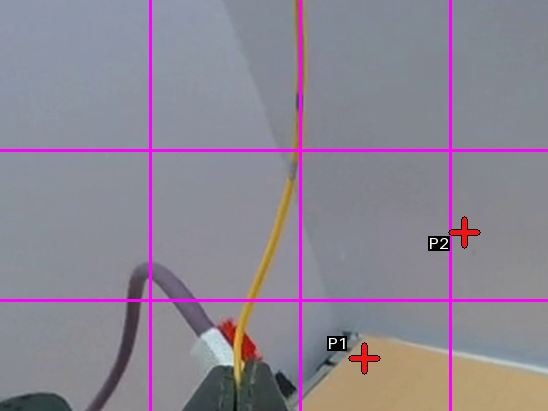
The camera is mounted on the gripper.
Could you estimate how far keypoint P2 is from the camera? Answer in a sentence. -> It's roughly 69.7 cm from the lens.
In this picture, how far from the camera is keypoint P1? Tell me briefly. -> 82.6 cm, roughly.
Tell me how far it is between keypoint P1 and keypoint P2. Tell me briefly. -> Somewhere around 21.3 cm.
